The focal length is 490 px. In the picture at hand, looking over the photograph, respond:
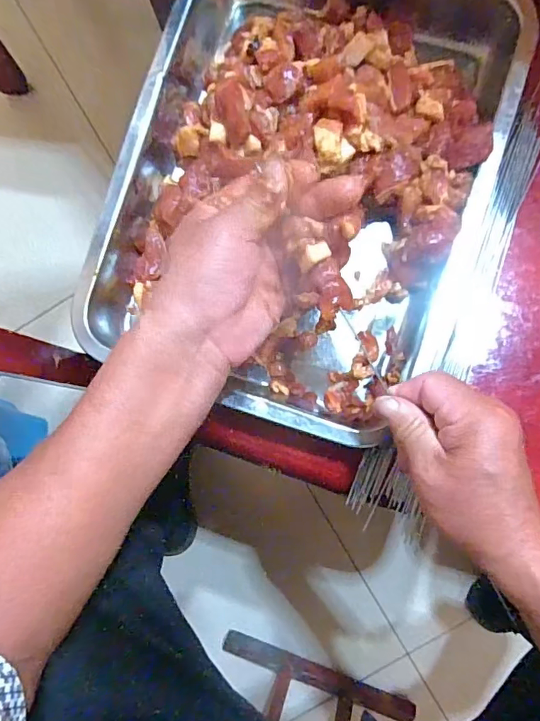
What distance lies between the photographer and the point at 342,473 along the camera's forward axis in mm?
367

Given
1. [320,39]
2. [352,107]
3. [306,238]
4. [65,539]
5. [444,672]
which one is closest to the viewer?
[65,539]

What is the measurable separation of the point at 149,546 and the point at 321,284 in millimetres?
249

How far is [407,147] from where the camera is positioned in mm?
364

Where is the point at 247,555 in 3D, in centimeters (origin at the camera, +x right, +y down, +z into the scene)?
(-3.8, 32.6, 77.0)

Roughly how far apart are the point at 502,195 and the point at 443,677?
0.686m

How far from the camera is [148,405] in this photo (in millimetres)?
264

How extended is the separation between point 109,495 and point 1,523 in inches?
2.24

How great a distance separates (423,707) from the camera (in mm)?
677

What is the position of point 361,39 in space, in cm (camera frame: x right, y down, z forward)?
(6.7, -22.9, 39.2)

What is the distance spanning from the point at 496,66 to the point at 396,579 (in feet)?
2.153

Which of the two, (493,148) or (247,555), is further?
(247,555)

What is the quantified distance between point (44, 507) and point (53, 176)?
0.922m

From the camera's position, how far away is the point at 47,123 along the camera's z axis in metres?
0.996

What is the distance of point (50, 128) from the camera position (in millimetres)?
999

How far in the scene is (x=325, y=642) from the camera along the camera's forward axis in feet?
2.358

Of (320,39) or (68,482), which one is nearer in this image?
(68,482)

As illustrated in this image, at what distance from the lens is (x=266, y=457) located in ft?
1.246

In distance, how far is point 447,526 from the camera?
0.259m

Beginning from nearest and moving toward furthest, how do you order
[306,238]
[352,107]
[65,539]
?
[65,539] < [306,238] < [352,107]

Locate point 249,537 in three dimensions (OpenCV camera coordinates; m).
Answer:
(-0.034, 0.297, 0.776)

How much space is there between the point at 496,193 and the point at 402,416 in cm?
21.5

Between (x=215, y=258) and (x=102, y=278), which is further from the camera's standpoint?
(x=102, y=278)
